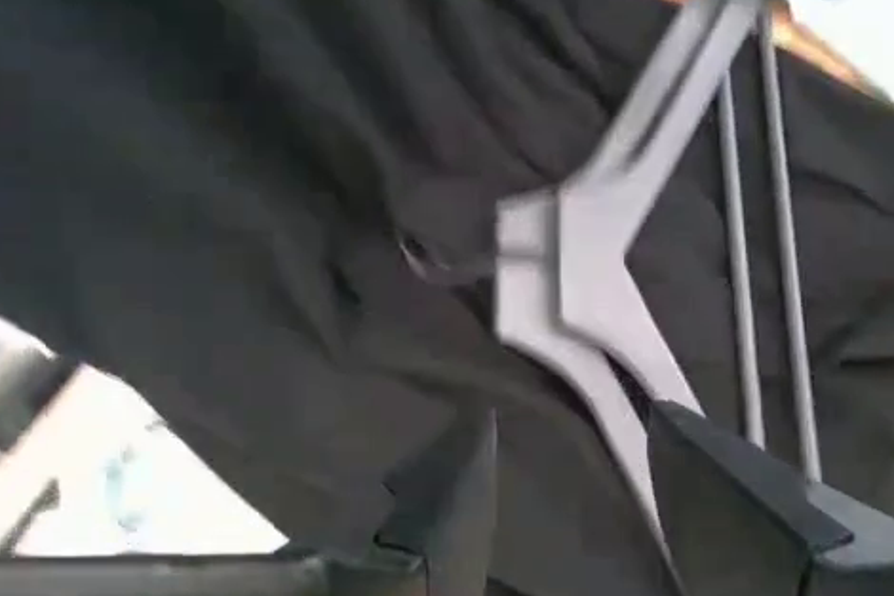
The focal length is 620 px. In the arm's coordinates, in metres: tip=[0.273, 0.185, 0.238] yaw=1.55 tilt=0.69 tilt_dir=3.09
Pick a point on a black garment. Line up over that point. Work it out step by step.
Black garment: pixel (189, 138)
Spot straight below the gripper: (530, 512)
Error right in the picture: about -0.181 m
Error up in the picture: about 0.182 m
Picture right, in the arm's axes = (cos(yaw), sin(yaw)) = (cos(1.55), sin(1.55)) = (0.021, 1.000)
Picture up, in the arm's axes = (-sin(yaw), cos(yaw)) = (-1.000, 0.021)
Move = error right * picture right + error up * picture up = -0.181 * (0.021, 1.000) + 0.182 * (-1.000, 0.021) = (-0.186, -0.177) m
New position = tip + move = (0.273, 0.185) + (-0.186, -0.177) = (0.087, 0.008) m
Distance to move = sqrt((-0.186)^2 + (-0.177)^2) = 0.257 m
Lined up before moving (within 0.02 m)? 0.257 >= 0.02, so no
